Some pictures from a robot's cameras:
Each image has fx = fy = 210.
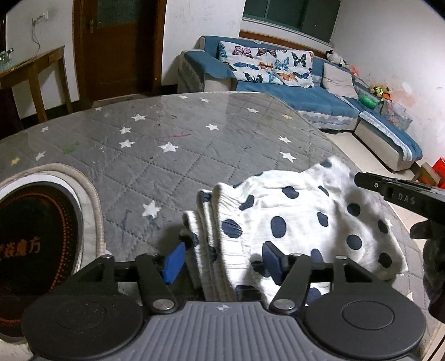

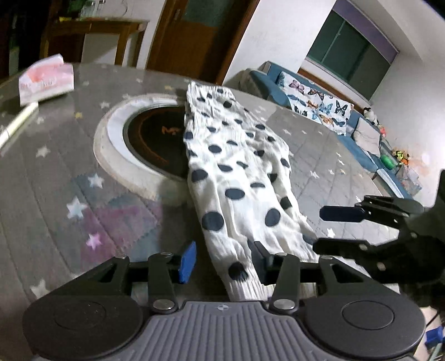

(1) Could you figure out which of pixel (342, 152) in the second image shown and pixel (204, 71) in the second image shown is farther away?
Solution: pixel (204, 71) in the second image shown
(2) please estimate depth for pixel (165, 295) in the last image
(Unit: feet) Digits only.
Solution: 0.2
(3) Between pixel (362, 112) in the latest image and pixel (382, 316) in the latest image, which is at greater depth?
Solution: pixel (362, 112) in the latest image
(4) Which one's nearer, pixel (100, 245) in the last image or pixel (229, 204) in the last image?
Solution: pixel (100, 245) in the last image
